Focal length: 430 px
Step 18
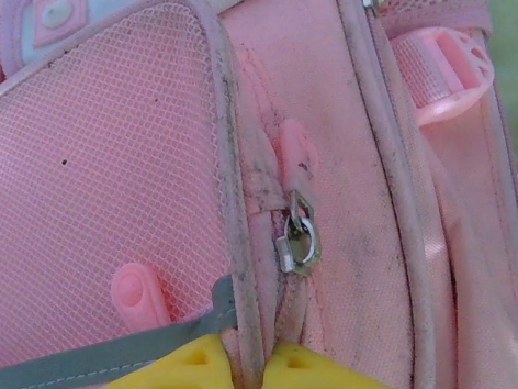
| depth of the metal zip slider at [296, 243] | 91mm |
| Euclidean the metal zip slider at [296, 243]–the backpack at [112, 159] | 62mm |
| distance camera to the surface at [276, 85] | 125mm |
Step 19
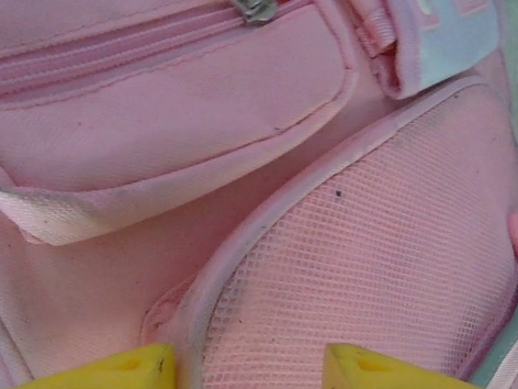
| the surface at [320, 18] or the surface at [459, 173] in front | The surface at [320, 18] |
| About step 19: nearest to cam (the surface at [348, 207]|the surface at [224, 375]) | The surface at [224, 375] |
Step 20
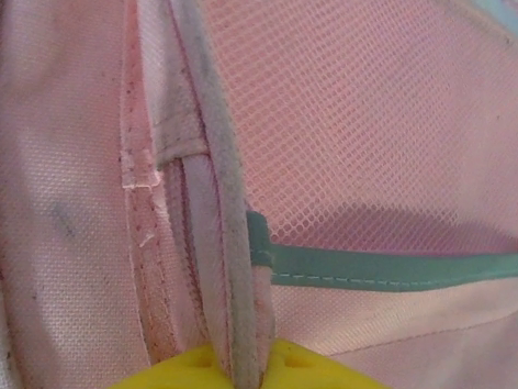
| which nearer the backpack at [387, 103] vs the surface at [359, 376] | The surface at [359, 376] |
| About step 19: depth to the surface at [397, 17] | 158mm |
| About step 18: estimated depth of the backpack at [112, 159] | 121mm |
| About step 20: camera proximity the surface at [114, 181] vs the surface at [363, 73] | The surface at [114, 181] |
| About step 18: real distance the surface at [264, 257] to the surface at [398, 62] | 93mm |
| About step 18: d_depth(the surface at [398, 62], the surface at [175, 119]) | 34mm |
